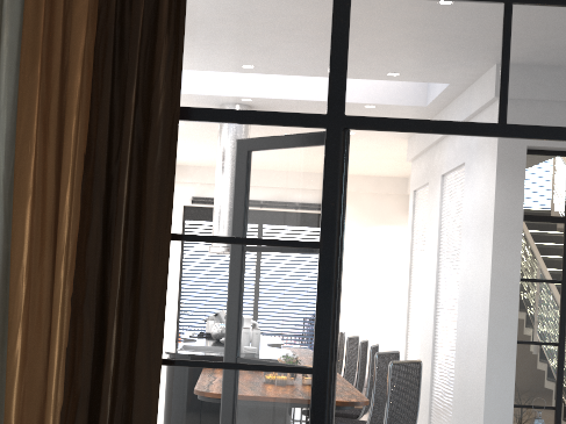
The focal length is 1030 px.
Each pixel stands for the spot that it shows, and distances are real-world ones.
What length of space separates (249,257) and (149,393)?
0.76m

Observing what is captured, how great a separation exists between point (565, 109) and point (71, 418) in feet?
7.66

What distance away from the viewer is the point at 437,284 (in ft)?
35.4

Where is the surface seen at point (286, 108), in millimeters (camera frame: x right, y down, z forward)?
(12, -424, 4268)

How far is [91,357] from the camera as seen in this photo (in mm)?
3830

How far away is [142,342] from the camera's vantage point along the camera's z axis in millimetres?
3786

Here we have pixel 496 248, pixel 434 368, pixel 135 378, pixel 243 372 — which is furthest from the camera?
pixel 434 368

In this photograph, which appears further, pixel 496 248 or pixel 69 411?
pixel 496 248

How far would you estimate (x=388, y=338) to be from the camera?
659 inches

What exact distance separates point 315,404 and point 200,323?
0.57m

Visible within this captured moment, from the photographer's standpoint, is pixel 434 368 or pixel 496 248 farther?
pixel 434 368

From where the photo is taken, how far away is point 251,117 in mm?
4247

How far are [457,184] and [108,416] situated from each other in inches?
270

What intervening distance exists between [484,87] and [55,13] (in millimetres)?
1751

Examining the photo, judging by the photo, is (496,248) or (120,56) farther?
(496,248)

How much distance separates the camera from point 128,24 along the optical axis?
3.97 metres

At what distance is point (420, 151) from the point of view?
1192cm

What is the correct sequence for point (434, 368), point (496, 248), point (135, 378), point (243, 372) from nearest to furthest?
point (135, 378)
point (243, 372)
point (496, 248)
point (434, 368)

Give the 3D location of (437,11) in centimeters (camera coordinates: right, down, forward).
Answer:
(63, -82, 432)

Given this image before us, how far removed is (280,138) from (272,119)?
0.29ft

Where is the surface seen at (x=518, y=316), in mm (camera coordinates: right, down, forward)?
(1942, 868, 8640)

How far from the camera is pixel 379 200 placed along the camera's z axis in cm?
1691

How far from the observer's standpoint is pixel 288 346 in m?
4.19
